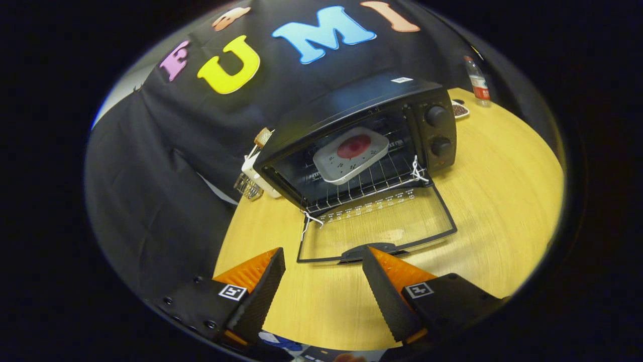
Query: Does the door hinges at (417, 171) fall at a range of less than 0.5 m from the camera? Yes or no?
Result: Yes
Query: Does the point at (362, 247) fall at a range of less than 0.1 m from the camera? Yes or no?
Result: No
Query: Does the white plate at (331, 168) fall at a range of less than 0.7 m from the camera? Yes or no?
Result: Yes
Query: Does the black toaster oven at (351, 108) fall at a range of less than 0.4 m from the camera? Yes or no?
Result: Yes
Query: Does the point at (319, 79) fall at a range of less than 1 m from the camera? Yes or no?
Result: Yes
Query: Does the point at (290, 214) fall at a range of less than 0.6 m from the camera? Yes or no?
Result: Yes
